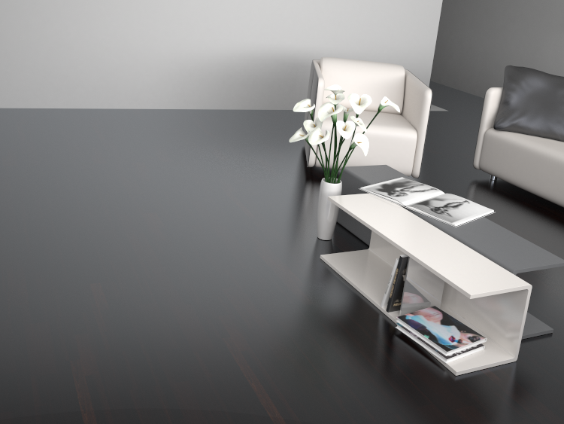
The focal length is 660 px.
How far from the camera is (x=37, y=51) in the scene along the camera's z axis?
516 cm

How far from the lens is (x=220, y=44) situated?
577cm

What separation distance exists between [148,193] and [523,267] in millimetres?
2088

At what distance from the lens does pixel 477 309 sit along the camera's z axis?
2.74 m

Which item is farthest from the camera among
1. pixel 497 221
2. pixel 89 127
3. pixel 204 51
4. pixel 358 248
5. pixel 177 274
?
pixel 204 51

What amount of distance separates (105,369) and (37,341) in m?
0.29

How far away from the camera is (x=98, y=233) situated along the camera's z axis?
323 cm

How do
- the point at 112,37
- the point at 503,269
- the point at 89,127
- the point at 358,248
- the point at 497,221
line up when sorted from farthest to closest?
the point at 112,37 → the point at 89,127 → the point at 497,221 → the point at 358,248 → the point at 503,269

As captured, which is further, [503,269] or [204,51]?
[204,51]

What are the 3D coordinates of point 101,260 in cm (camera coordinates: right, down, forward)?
(-80, 21, 298)

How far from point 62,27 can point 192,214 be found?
2520 mm

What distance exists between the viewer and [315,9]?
6015 mm

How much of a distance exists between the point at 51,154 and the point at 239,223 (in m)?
1.53

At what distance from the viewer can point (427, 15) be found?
21.5ft

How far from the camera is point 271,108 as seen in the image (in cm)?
621

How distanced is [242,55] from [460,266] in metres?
3.85

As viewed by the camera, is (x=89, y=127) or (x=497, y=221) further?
(x=89, y=127)

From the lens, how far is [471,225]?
298 centimetres

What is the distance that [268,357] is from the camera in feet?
8.00

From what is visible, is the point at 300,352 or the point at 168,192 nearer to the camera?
the point at 300,352

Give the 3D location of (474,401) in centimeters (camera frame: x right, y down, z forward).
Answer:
(64, 62, 234)

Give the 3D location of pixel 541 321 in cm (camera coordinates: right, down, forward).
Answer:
(108, 45, 287)

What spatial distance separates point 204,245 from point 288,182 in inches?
45.3
